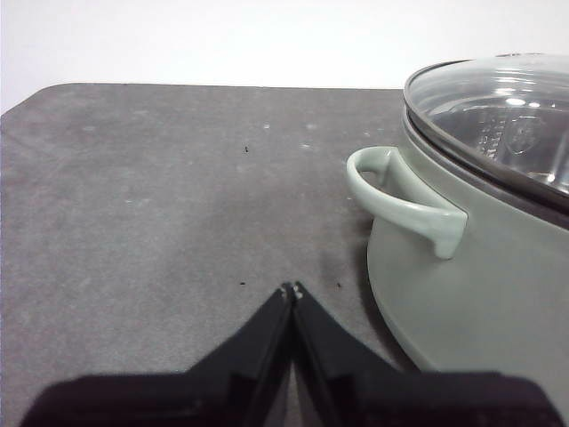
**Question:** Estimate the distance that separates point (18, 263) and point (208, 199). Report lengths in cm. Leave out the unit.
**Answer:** 16.6

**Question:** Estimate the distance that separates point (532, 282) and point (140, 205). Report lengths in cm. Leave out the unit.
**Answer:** 33.6

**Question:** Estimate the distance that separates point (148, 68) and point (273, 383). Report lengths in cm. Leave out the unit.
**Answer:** 73.0

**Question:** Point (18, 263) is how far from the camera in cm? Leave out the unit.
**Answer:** 31.6

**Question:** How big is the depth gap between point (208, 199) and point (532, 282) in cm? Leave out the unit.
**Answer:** 24.9

